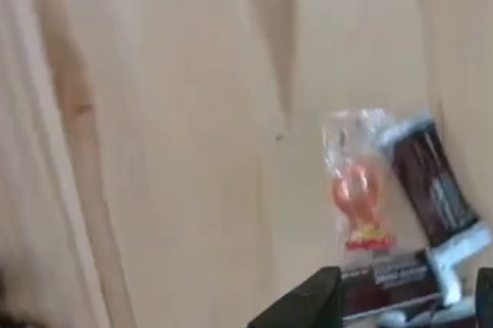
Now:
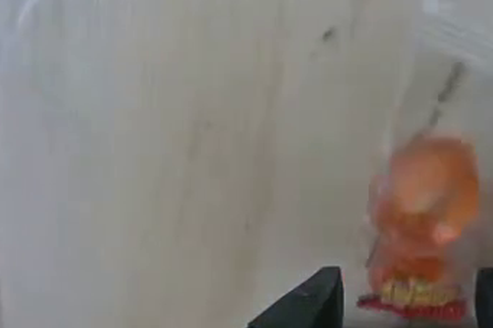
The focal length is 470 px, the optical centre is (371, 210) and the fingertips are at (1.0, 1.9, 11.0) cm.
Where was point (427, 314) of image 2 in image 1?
[376, 245]
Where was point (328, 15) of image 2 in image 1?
[275, 128]
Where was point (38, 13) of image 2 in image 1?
[133, 157]
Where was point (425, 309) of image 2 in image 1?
[375, 243]
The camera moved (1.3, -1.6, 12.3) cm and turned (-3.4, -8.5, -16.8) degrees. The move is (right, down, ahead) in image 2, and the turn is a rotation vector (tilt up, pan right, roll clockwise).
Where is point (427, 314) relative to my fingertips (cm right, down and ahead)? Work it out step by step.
Same point in image 1: (376, 245)
Lens distortion: small
Corrected for the turn = (376, 245) rotated by (3.4, 8.5, 16.8) degrees = (439, 228)
Shift in y = 228 - 314 = -86 px
Pixels from centre = 228 - 210 = 18 px
Depth = (focal length · move down - pixels from centre · move ahead) / shift = (470 · (-1.6) - 18 · 12.3) / (-86) = (-752 - 221.4) / (-86) = -973.4 / (-86) = 11.3 cm
Right of the camera = (x - centre x) · depth / focal length = (427 - 371) · 11.3 / 470 = 1.3 cm
Down from the camera = (y - centre y) · depth / focal length = (314 - 210) · 11.3 / 470 = 2.5 cm
From the fingertips = (right, down, depth) - fingertips = (1.3, 2.5, 11.3) - (1.0, 1.9, 11.0) = (0.3, 0.6, 0.3) cm
Would the fingertips close on that exact spot? yes
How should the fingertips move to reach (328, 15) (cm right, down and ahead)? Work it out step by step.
Same point in image 1: (275, 128)
Lens distortion: small
Corrected for the turn = (275, 128) rotated by (3.4, 8.5, 16.8) degrees = (376, 87)
Shift in y = 87 - 15 = 72 px
Pixels from centre = 87 - 210 = -123 px
Depth = (focal length · move down - pixels from centre · move ahead) / shift = (470 · (-1.6) - (-123) · 12.3) / 72 = (-752 - (-1512.9)) / 72 = 760.9 / 72 = 10.6 cm
Right of the camera = (x - centre x) · depth / focal length = (328 - 371) · 10.6 / 470 = -1.0 cm
Down from the camera = (y - centre y) · depth / focal length = (15 - 210) · 10.6 / 470 = -4.4 cm
From the fingertips = (right, down, depth) - fingertips = (-1.0, -4.4, 10.6) - (1.0, 1.9, 11.0) = (-2.0, -6.3, -0.4) cm
Would the fingertips close on that exact spot? no
